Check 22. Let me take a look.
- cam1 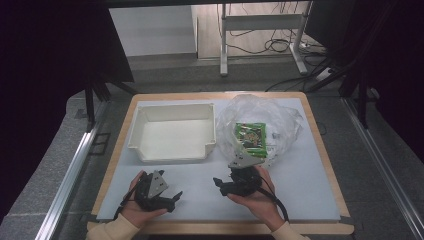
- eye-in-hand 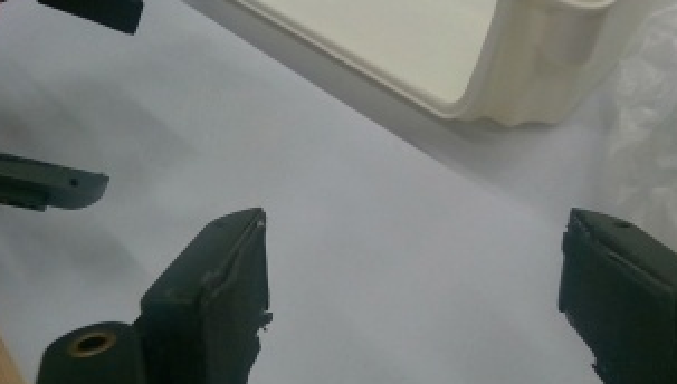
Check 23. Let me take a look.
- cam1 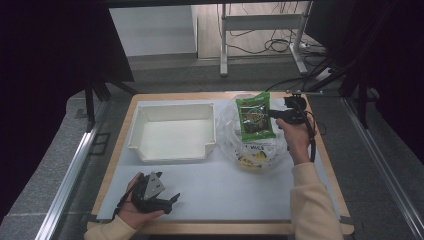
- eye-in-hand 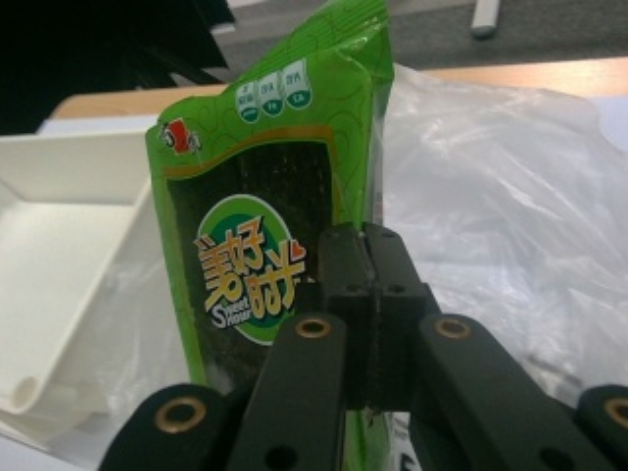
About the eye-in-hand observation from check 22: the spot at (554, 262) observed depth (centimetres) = 19.2
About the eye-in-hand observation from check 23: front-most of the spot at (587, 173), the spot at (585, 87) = spot at (587, 173)
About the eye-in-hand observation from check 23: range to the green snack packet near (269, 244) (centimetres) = 13.4
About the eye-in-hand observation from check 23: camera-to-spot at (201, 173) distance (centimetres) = 14.6
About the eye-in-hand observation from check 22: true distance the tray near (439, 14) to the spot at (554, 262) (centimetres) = 17.3
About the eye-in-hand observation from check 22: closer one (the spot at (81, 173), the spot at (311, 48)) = spot at (81, 173)
